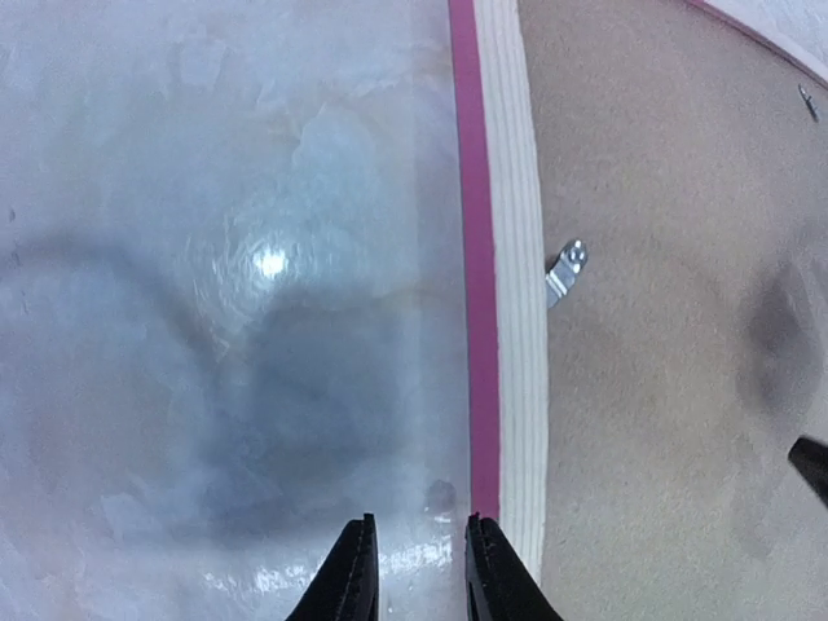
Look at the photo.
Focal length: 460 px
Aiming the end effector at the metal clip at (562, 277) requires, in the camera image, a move up.
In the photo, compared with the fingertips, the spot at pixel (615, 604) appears lower.
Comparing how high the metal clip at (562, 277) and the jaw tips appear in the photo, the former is higher.
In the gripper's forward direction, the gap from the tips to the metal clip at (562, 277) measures 6.2 centimeters.
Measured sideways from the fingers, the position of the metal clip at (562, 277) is 4.4 centimeters to the right.
